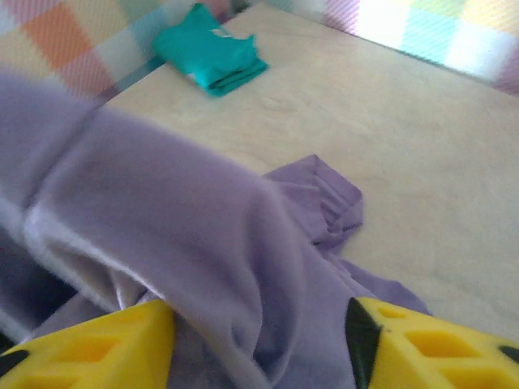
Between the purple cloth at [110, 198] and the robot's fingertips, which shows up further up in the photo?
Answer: The purple cloth at [110, 198].
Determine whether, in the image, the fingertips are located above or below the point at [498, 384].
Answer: Above.
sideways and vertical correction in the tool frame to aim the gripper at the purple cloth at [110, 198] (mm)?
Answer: 43 mm to the left / 31 mm up.
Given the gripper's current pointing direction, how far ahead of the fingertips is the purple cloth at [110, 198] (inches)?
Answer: 0.5 in.
